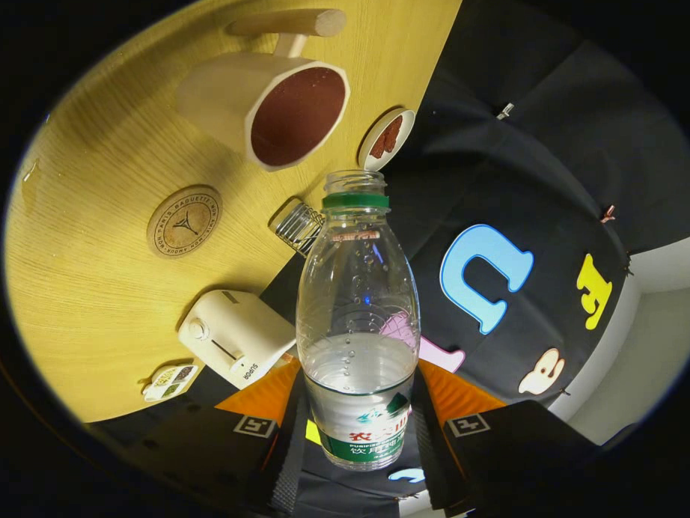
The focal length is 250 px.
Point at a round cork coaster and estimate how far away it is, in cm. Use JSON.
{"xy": [185, 219], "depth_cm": 20.5}
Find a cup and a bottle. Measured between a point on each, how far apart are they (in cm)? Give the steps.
Cup: pixel (231, 105), depth ≈ 7.8 cm
Bottle: pixel (358, 302), depth ≈ 9.7 cm
Gap across the image ≈ 11.6 cm
Depth gap = 9.7 - 7.8 = 1.9 cm
Straight-line distance = sqrt(gap across the image^2 + depth gap^2) = sqrt(11.6^2 + 1.9^2) = 11.8 cm
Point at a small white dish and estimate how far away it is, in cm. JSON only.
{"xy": [371, 163], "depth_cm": 55.6}
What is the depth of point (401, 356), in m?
0.100
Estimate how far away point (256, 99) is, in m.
0.073
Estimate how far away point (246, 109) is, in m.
0.077
